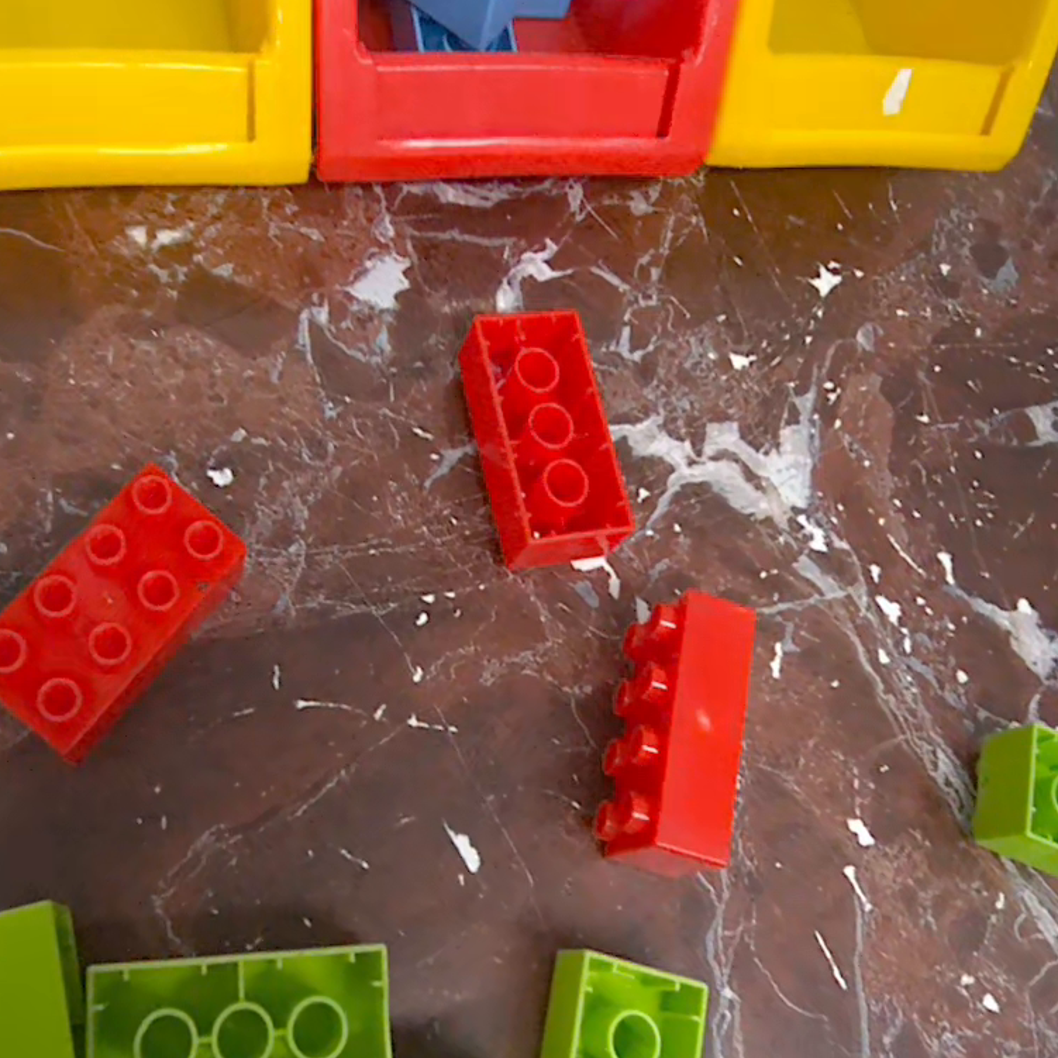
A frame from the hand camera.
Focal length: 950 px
If I put my fingers on the left side of the small green brick at (1047, 781), from the camera's view, are they between the small green brick at (1047, 781) and the long red lego at (89, 634)?
A) no
B) yes
B
If the photo were cut along a vertical line running between the small green brick at (1047, 781) and the long red lego at (89, 634), which piece would hold the long red lego at (89, 634), the left or right one?
A) right
B) left
B
